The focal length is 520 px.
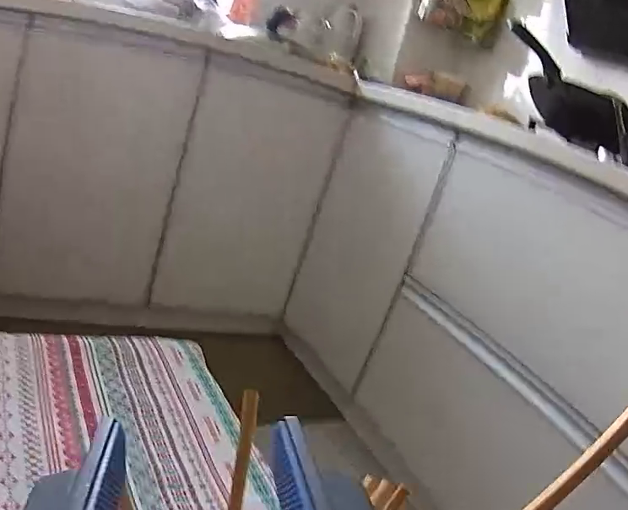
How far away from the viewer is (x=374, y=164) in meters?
1.244

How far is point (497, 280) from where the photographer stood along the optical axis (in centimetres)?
91.5

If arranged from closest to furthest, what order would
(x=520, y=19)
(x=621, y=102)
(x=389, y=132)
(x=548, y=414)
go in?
(x=548, y=414), (x=621, y=102), (x=389, y=132), (x=520, y=19)

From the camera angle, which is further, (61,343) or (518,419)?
(518,419)

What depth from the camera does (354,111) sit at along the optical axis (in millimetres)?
1320

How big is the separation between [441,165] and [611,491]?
27.54 inches

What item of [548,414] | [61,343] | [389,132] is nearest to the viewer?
[61,343]

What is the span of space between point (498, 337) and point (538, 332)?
0.087 meters

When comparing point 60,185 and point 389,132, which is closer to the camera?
point 60,185

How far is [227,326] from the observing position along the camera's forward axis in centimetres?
143.4

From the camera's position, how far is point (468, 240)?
986 mm

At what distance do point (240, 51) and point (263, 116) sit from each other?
17.2cm

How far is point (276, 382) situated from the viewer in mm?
1306

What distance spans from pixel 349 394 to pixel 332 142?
2.106 ft

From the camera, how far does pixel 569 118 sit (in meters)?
1.010

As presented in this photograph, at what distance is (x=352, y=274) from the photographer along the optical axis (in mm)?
1269

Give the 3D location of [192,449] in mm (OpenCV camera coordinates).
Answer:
(-127, 210, 525)

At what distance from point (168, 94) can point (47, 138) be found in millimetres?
284

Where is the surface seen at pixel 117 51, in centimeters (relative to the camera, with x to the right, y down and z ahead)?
(-39.8, -44.6, 100.1)

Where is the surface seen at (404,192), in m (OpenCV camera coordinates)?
(0.205, -0.141, 1.150)

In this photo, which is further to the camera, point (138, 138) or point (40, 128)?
point (138, 138)

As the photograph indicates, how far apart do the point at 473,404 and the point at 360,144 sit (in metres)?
0.684

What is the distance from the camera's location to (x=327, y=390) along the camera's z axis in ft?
4.293
